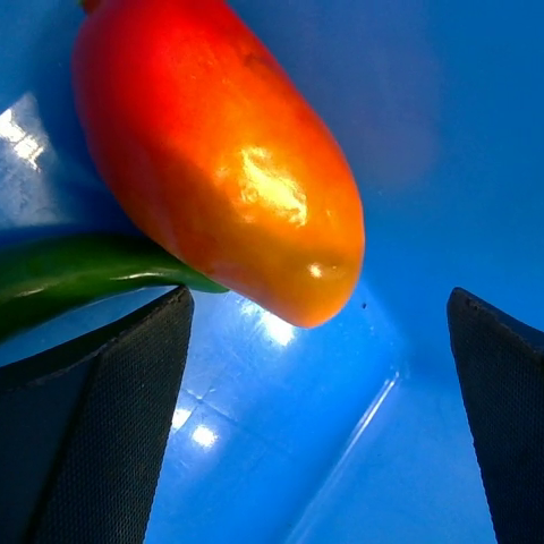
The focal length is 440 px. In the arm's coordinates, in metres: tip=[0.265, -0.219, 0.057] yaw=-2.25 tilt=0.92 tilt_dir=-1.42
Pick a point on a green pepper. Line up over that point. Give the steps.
Green pepper: at (19, 295)
Spot straight below the gripper: (224, 279)
Gap right in the image ~ -0.078 m
Gap up in the image ~ 0.017 m, after correcting for the viewing angle (in raw pixels, the point is below the landing spot)
Image right, in the arm's axes = (cos(yaw), sin(yaw)) = (cos(-2.25), sin(-2.25)) = (-0.628, -0.778)
Image up, in the arm's axes = (-sin(yaw), cos(yaw)) = (0.778, -0.628)
Move = gap right * image right + gap up * image up = -0.078 * (-0.628, -0.778) + 0.017 * (0.778, -0.628) = (0.062, 0.050) m
Goal = tip + move = (0.265, -0.219) + (0.062, 0.050) = (0.327, -0.169) m
Length of the move = sqrt(0.062**2 + 0.050**2) = 0.080 m
Lined up already (within 0.02 m)? 0.080 >= 0.02, so no
